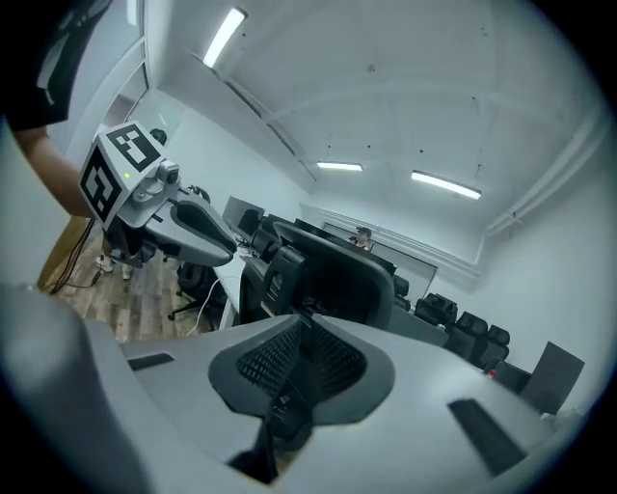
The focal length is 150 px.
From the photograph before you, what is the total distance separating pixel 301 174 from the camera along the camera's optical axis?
4.414 metres

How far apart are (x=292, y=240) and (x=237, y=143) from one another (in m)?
3.802

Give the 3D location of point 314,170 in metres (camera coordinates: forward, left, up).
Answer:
(4.676, -0.152, 2.581)

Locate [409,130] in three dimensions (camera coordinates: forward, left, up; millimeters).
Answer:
(1768, -1648, 1910)

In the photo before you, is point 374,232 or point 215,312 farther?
point 374,232

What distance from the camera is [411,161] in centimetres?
237.6

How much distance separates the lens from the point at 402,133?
189.8 cm

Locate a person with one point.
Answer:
(362, 234)

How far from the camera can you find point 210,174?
260.9 centimetres

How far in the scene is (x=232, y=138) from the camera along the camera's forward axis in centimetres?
263.5

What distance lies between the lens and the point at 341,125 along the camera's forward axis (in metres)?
2.422

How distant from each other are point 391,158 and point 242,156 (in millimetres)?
3391

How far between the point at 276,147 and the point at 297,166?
3.021ft

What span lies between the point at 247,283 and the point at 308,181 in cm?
490.1

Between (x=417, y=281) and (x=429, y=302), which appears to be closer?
(x=429, y=302)

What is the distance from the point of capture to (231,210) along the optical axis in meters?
1.888

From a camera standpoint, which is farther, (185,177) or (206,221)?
(185,177)

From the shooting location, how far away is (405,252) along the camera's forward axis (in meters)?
3.311
